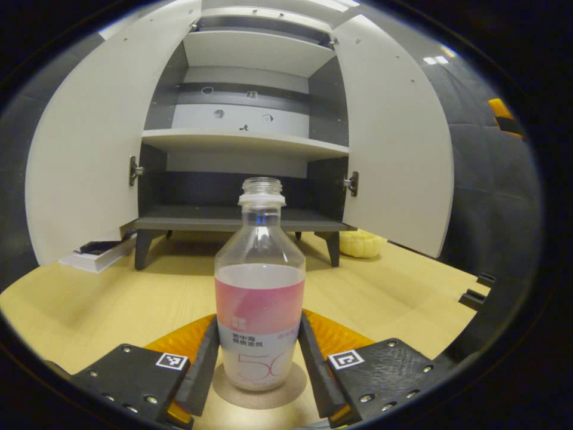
Query: depth check: the flat white box @ (104, 258) beyond the surface at (104, 220)?
Result: Yep
Query: Which is closer to the camera if you compare the surface at (176, 183) and the surface at (334, 304)? Reply in plain English.
Result: Out of the surface at (176, 183) and the surface at (334, 304), closest to the camera is the surface at (334, 304).
Query: Give me the range from the camera to the surface at (150, 108). Reply in plain English.
Result: The distance from the camera to the surface at (150, 108) is 294 millimetres.
Query: 200 millimetres — is the surface at (277, 261) closer than that to the camera?
Result: Yep
Query: Camera distance of the surface at (231, 218)? Reply in plain English.
Result: From where the picture was taken, the surface at (231, 218) is about 385 millimetres away.
Query: Can you tell how far the surface at (199, 200) is from the camera? Reply in plain English.
Result: The estimated depth of the surface at (199, 200) from the camera is 534 millimetres.
